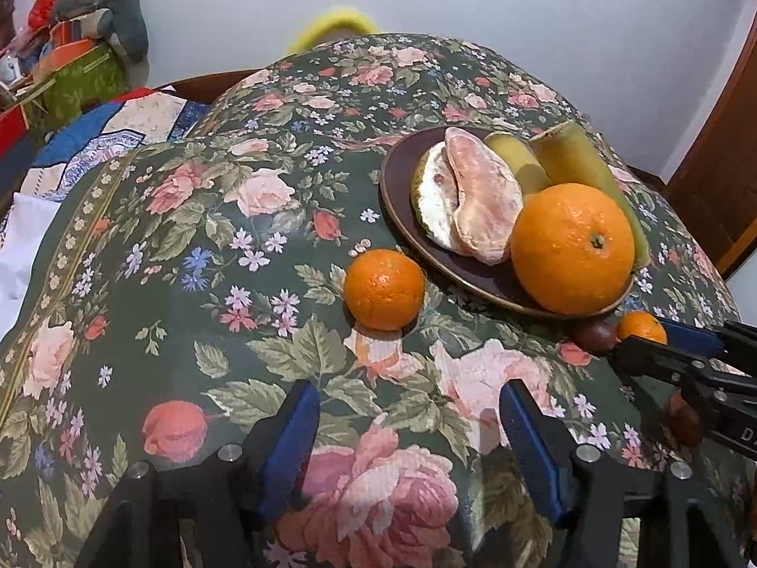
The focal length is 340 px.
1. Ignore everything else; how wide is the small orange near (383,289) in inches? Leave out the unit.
1.4
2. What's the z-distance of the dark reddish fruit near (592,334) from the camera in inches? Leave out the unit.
6.5
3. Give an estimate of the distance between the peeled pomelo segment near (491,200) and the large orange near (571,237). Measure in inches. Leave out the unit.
2.6
